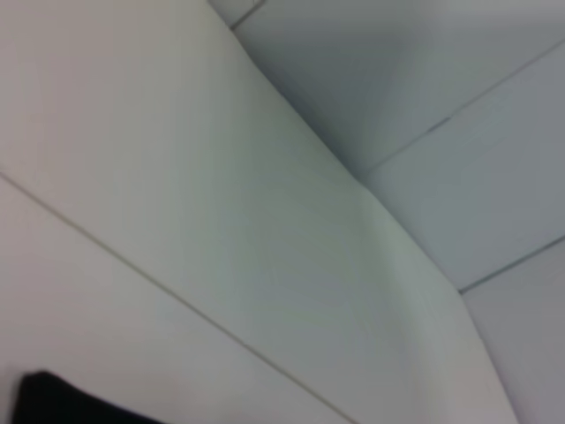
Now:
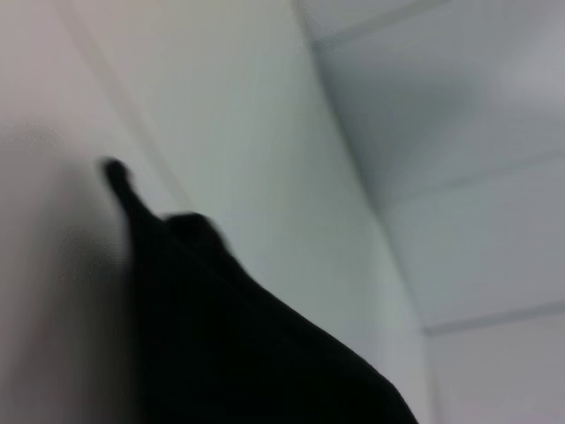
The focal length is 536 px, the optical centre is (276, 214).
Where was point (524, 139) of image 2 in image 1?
[475, 57]
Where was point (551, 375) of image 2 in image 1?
out of view
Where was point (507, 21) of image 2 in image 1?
out of view
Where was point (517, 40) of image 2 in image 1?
out of view
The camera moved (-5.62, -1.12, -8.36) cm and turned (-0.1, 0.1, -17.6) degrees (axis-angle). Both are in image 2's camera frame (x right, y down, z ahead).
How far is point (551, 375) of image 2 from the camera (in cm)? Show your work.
Same point in image 1: out of view, so can't triangulate
Depth ≈ 106.9 cm
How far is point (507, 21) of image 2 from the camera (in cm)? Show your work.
Same point in image 1: out of view, so can't triangulate
Depth ≈ 80.9 cm
